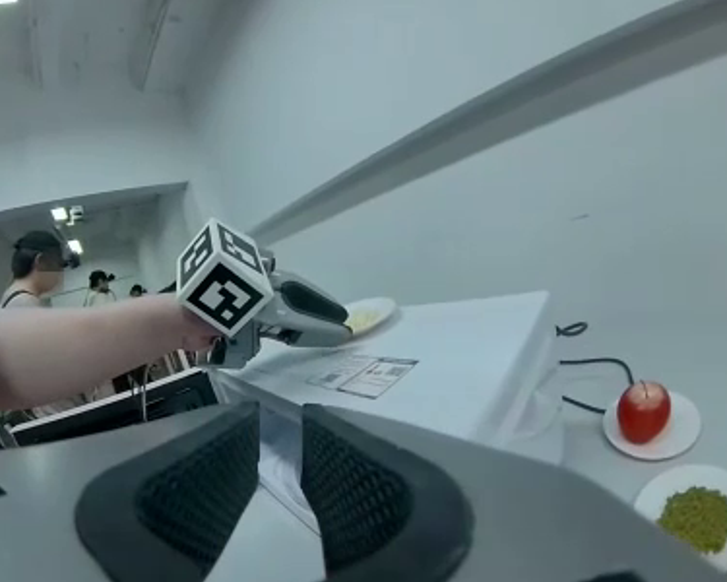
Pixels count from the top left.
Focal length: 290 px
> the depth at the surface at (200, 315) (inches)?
About 9.5 in.
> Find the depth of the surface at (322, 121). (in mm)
About 1377 mm.
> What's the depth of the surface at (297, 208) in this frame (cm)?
About 186.2 cm.
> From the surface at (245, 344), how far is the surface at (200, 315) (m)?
About 0.073 m.
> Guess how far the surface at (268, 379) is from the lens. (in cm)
About 32.0 cm.
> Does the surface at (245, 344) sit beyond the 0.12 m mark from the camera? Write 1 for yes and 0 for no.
1
